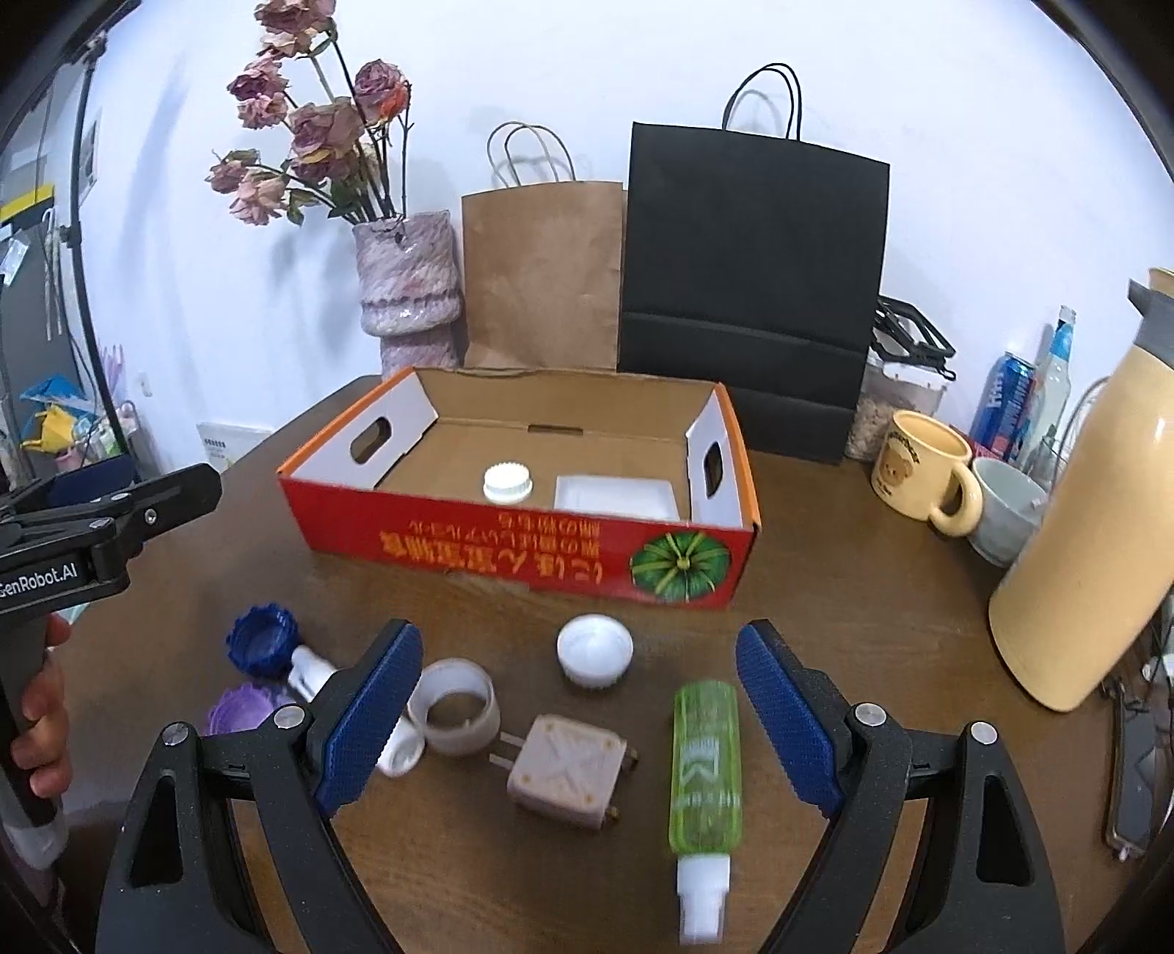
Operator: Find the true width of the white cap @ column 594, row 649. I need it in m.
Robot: 0.041 m
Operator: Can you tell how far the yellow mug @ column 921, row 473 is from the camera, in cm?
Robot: 32.6 cm
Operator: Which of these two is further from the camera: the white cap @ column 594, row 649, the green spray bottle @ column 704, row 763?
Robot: The white cap
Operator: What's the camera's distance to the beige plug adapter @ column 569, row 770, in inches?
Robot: 6.4 in
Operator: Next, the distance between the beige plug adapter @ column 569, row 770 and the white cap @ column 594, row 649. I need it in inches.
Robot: 3.1 in
